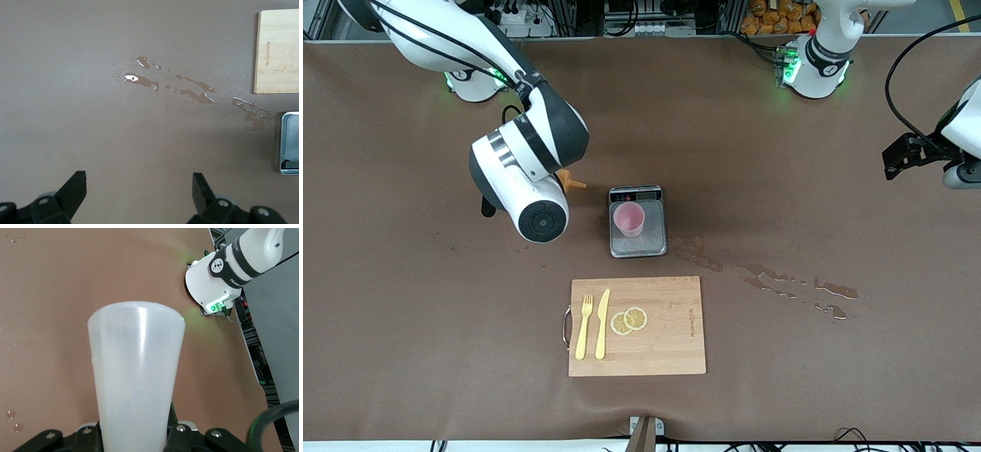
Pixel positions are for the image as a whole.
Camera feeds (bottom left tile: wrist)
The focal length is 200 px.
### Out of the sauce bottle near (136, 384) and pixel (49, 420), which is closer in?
the sauce bottle near (136, 384)

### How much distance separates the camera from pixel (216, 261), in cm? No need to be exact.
54cm

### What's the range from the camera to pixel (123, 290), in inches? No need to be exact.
19in

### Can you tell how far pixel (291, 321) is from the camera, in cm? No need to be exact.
110cm

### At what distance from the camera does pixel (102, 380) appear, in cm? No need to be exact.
12cm

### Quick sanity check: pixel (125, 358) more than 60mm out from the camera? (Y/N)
Y

